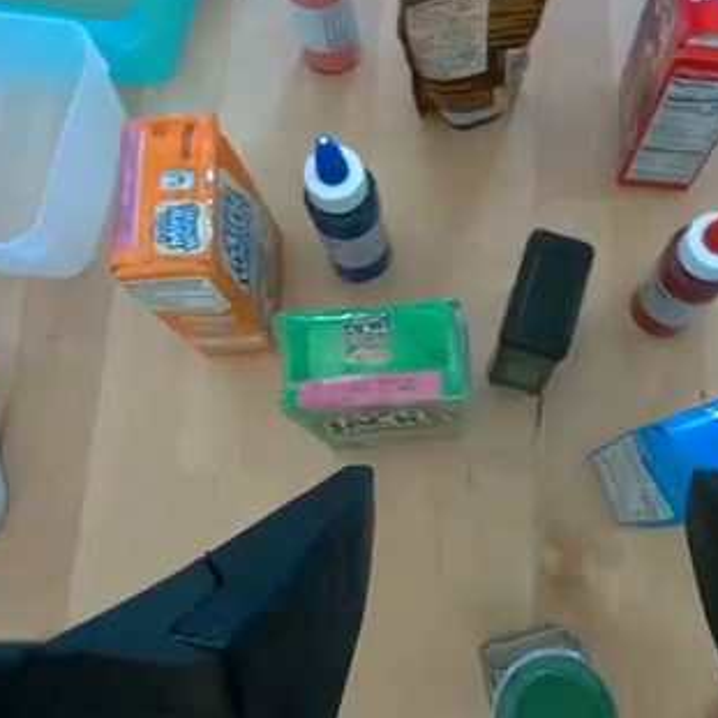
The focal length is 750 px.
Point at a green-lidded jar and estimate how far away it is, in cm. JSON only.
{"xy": [552, 700], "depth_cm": 26.8}
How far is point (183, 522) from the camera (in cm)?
38.8
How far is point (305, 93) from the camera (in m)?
0.447
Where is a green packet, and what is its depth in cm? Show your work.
Location: (377, 384)
Edge pixels: (285, 382), (469, 367)
Size in the image = √((469 − 285)² + (382 − 367)²) = 185 px
True size ≈ 6.9 cm
Distance = focal length × true size ÷ size in the image = 750 × 6.9 ÷ 185 = 28.0 cm
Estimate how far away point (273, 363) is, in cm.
40.8
